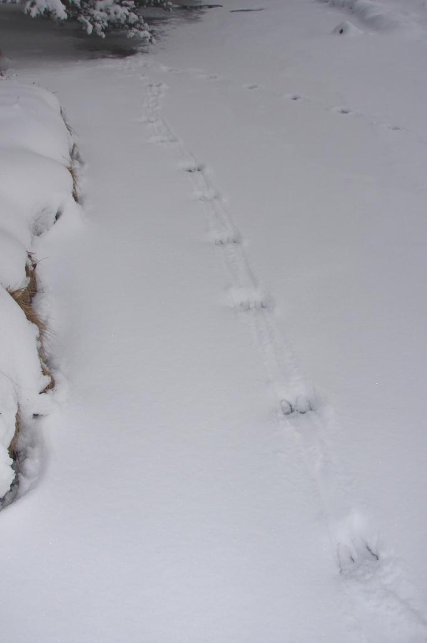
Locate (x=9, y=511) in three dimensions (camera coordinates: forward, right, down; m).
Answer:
(1.29, -0.57, 0.53)

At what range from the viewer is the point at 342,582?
1.17m

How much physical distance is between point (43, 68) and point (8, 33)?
84.7 inches

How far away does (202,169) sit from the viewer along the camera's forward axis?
325cm

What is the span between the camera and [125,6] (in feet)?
20.9

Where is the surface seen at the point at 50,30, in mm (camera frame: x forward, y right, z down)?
(7273, -2564, -4571)

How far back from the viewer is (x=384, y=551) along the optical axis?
1219mm

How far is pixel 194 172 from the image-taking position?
10.6 feet

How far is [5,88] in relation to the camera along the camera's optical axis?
133 inches

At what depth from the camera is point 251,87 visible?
15.8 ft

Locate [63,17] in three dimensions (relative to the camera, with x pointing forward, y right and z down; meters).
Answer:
(5.59, -1.81, -3.67)

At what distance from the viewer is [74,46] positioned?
6699 mm

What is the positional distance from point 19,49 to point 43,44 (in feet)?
1.26

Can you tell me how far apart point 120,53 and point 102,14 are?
50cm

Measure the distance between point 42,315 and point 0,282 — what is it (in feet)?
0.91

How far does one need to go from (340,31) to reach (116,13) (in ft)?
9.89

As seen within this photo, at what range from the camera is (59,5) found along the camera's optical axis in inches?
217

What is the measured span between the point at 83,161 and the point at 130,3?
14.0 feet
